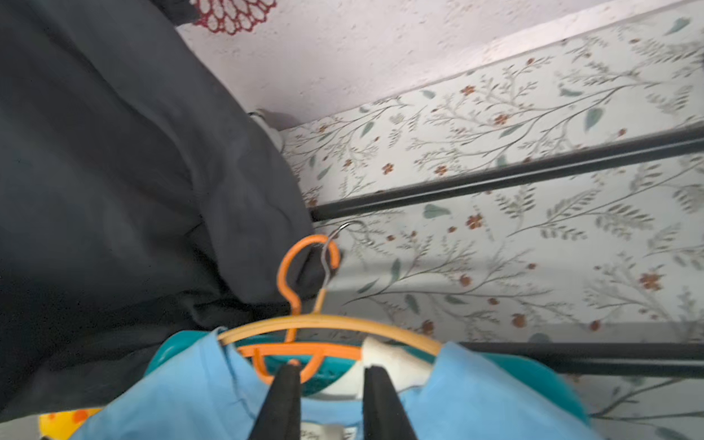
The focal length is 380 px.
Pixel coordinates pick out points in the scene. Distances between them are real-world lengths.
How far off is pixel (x=146, y=127) from pixel (x=350, y=226)?
Answer: 25.2cm or so.
How far off is pixel (x=595, y=153) from pixel (x=282, y=40)?
Answer: 44.4cm or so.
How far off is pixel (x=10, y=3) from pixel (x=654, y=135)?
Answer: 56.4cm or so.
I'd like the distance from the camera to pixel (x=312, y=329).
Answer: The depth is 28.1cm.
Pixel (x=654, y=135) is how far from the camera?
Answer: Pixel (x=654, y=135) sits about 34.9cm away.
